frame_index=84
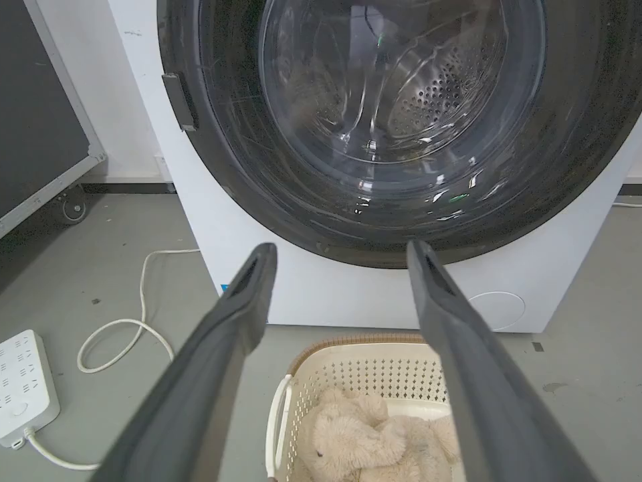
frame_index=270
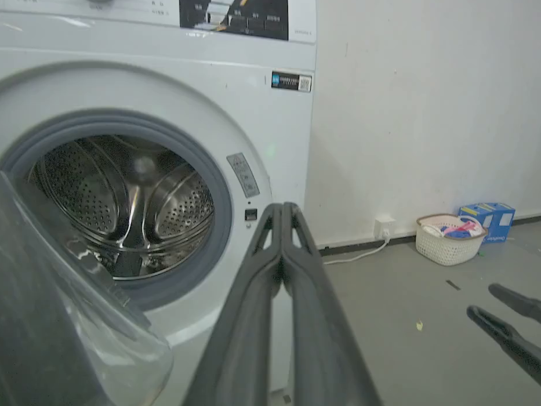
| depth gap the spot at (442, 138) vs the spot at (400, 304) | 21.4 cm |
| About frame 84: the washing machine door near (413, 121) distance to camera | 42.2 cm |
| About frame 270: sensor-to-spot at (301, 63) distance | 42.1 cm |
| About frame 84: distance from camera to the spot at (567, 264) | 46.8 cm |
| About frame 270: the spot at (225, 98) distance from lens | 40.9 cm |
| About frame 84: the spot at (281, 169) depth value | 42.6 cm |
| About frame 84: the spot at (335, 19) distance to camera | 35.8 cm |
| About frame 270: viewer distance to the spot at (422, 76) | 107.7 cm |
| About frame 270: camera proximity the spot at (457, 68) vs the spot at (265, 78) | The spot at (265, 78) |
